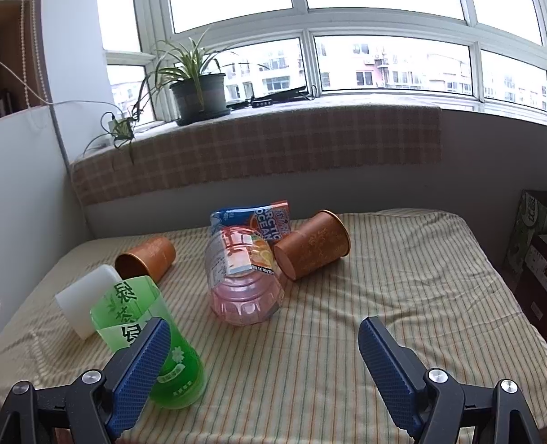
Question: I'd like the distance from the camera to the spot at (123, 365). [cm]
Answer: ~7.2 centimeters

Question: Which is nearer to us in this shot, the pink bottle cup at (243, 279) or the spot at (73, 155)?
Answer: the pink bottle cup at (243, 279)

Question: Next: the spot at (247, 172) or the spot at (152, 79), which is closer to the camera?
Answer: the spot at (247, 172)

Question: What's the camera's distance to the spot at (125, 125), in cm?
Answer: ~54.3 centimeters

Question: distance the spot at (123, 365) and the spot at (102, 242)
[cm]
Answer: ~60.1 centimeters

